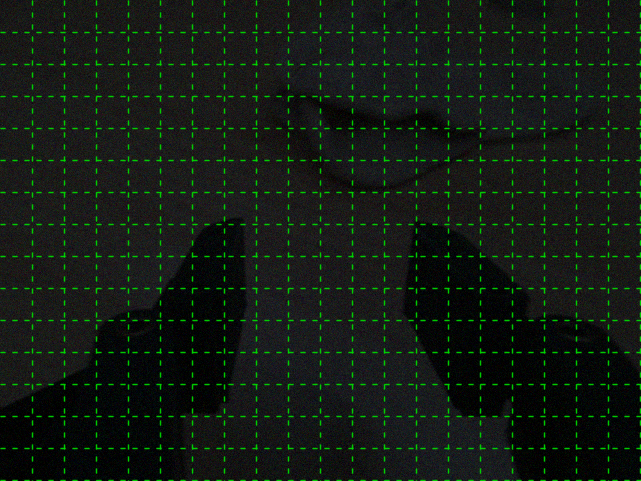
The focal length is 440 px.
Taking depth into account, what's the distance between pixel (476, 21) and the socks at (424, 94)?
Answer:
17.2 centimetres
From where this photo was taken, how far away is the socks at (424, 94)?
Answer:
19.6 centimetres
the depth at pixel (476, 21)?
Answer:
32.2 centimetres
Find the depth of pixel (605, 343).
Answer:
6.6 centimetres
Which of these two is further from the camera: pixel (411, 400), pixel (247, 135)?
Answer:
pixel (247, 135)
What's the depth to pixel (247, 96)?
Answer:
22.8 centimetres
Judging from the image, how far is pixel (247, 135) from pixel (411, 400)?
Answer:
13.8 centimetres
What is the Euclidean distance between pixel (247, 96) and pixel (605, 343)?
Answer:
20.2 centimetres
